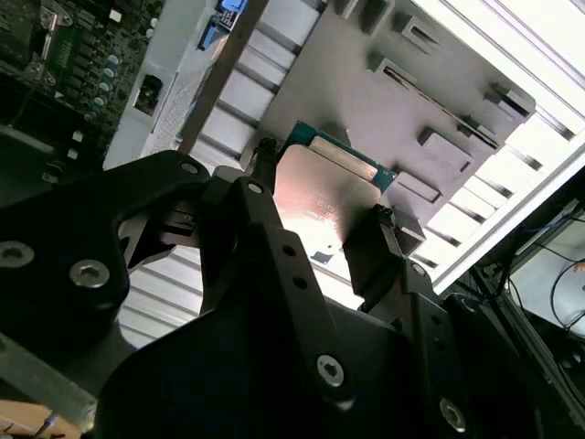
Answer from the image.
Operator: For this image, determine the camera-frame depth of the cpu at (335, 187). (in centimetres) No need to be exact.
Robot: 14
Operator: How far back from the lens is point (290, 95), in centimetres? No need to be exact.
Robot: 34
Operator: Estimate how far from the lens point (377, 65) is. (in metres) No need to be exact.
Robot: 0.31
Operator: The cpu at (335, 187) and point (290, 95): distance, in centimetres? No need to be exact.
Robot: 23
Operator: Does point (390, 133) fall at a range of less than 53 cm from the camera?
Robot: Yes
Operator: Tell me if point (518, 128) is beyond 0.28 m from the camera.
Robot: Yes
